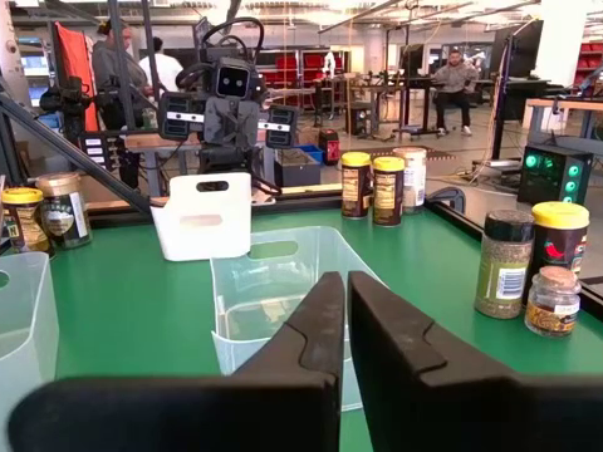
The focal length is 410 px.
What's the distance from my viewpoint to the surface at (x=295, y=271) (meters)? Digits only.

0.462

How far from the camera would you say the surface at (x=369, y=252) is (meters)? Digits only.

0.587

Depth ordering question: the surface at (x=575, y=244) in front of the surface at (x=593, y=175) relative to the camera?

Yes

Now determine: the surface at (x=323, y=270) or the surface at (x=371, y=35), which is farther from the camera?

surface at (x=371, y=35)

In three-dimensional space, how far apart are the surface at (x=323, y=270) and the surface at (x=426, y=43) (meters)? Digits only.

5.223

How far from the camera would you say the surface at (x=426, y=43) is (meters)? Digits only.

4.923

